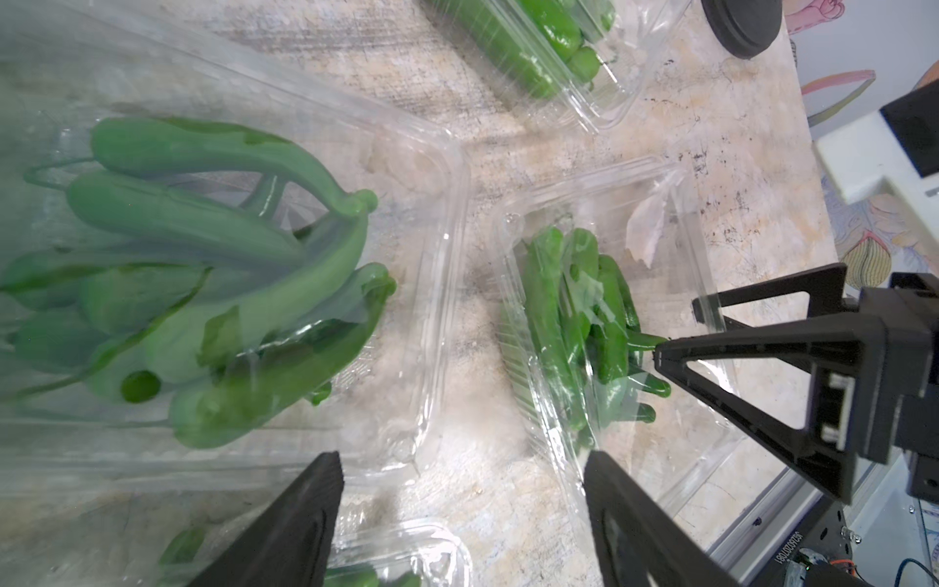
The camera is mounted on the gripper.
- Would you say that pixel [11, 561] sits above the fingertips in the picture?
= no
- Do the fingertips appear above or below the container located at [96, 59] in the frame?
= below
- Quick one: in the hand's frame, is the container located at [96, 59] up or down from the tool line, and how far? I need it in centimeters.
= up by 10.6
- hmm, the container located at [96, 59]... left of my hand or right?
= left
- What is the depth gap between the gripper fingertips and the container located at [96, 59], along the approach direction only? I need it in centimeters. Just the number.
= 10.3
